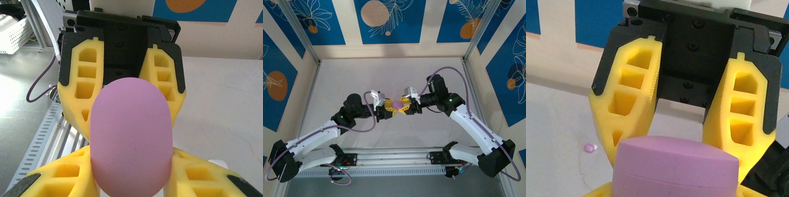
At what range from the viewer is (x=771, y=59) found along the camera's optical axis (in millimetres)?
115

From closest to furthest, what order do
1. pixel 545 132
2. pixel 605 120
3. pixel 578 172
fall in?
pixel 605 120 < pixel 578 172 < pixel 545 132

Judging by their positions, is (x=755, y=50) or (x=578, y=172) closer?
(x=755, y=50)

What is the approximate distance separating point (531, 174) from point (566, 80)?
41.1cm

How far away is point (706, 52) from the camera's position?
0.463 feet

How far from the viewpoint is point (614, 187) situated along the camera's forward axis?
69mm

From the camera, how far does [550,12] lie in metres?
0.719

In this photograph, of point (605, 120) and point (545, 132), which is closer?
point (605, 120)

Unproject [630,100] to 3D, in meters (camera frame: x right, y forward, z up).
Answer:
(-0.012, 0.109, -0.001)

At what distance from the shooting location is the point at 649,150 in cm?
6.3

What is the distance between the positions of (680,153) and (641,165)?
11 millimetres

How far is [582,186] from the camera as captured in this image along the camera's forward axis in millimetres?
443

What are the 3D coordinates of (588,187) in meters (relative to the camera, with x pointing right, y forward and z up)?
(-0.125, 0.440, -0.162)

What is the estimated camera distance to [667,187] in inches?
2.36

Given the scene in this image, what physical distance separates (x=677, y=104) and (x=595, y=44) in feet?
0.987

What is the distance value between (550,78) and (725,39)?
0.788 metres

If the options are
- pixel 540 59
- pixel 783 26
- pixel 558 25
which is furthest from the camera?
pixel 540 59

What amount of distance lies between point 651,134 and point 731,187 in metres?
0.543

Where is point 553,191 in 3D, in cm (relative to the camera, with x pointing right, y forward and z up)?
(-18.0, 42.4, -16.2)

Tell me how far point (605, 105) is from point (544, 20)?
28.99 inches

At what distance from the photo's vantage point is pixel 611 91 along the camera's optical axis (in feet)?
0.353

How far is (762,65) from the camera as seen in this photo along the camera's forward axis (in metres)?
0.113

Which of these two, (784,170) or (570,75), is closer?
(784,170)
